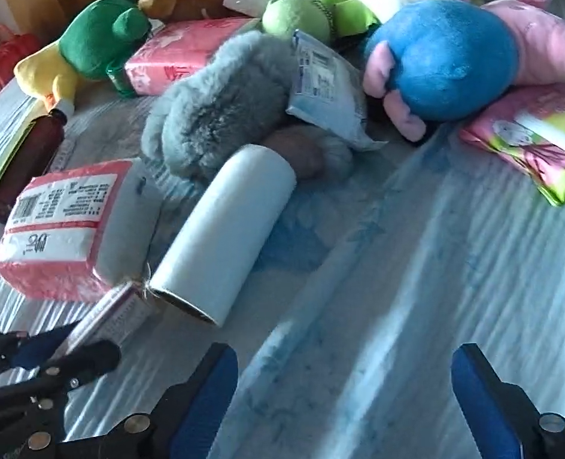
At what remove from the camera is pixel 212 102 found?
0.742 feet

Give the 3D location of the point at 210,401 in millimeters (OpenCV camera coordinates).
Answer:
(-21, 46, 93)

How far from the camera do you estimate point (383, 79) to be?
241 millimetres

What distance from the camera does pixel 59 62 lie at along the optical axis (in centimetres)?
34.9

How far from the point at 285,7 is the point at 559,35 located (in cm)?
23.4

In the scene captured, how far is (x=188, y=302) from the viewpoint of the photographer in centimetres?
18.7

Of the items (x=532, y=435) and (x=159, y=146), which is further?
(x=159, y=146)

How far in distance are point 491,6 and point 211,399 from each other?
1.069 ft

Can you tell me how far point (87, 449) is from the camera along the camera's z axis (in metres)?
0.069

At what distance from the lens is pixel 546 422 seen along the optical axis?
59 mm

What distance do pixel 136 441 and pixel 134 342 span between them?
17.2 centimetres

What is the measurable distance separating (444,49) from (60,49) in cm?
41.6

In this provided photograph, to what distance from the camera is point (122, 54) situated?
1.120 feet

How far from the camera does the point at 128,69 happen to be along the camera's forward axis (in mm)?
328

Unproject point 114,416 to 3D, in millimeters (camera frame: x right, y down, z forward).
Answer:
(-114, 117, 199)

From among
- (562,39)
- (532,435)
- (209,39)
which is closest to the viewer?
(532,435)

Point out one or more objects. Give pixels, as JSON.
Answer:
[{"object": "white-clothed table", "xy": [472, 291]}]

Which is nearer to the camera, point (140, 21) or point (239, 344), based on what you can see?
point (239, 344)
